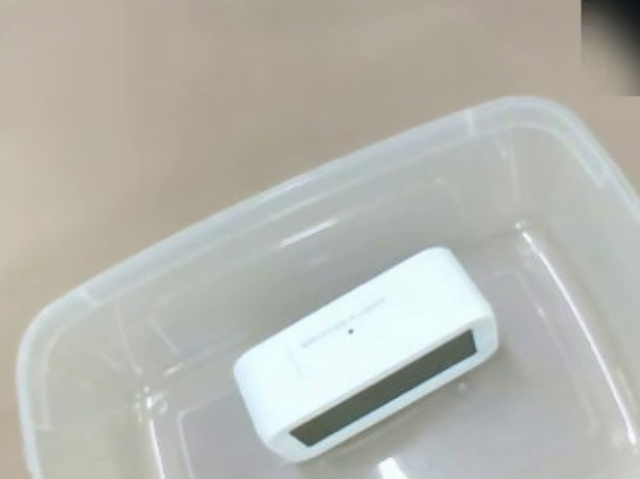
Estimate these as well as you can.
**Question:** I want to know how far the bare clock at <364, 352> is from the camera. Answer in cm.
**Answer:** Maybe 35.1 cm.

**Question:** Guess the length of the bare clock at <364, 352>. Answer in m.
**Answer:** About 0.133 m.

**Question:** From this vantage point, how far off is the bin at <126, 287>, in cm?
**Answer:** 37.1 cm from the camera.

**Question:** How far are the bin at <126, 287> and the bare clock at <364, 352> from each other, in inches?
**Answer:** I get 5.3 in.

